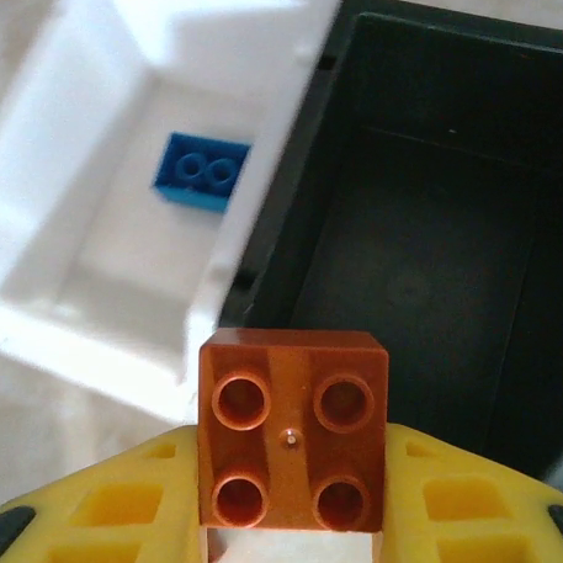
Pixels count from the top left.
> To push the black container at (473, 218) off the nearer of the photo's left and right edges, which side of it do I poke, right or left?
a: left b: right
a
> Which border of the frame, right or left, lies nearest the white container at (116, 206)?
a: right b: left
b
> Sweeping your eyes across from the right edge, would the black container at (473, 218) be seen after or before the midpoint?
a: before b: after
a
